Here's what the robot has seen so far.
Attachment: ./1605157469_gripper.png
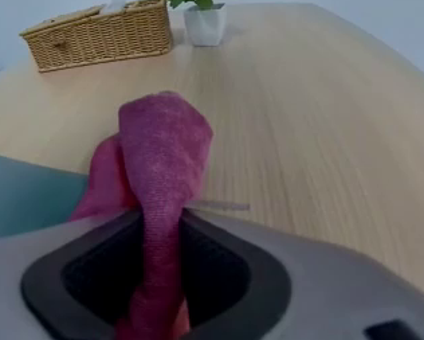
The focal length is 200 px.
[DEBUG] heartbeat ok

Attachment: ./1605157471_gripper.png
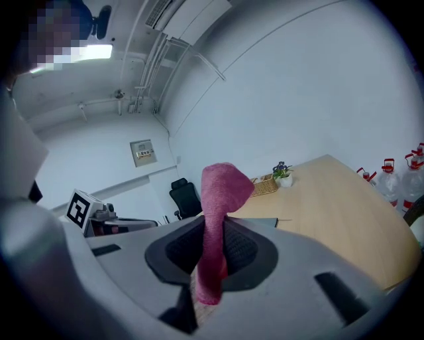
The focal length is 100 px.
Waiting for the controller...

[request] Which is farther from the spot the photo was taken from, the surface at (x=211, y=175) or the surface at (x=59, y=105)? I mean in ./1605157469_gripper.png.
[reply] surface at (x=59, y=105)
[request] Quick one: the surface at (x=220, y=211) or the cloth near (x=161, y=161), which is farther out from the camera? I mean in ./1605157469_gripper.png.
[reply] surface at (x=220, y=211)
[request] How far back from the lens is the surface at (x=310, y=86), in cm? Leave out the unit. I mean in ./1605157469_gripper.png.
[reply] 24.0
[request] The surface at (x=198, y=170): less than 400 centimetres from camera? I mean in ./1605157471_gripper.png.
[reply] Yes.
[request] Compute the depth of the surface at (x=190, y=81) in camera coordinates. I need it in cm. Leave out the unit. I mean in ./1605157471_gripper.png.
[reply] 143.9
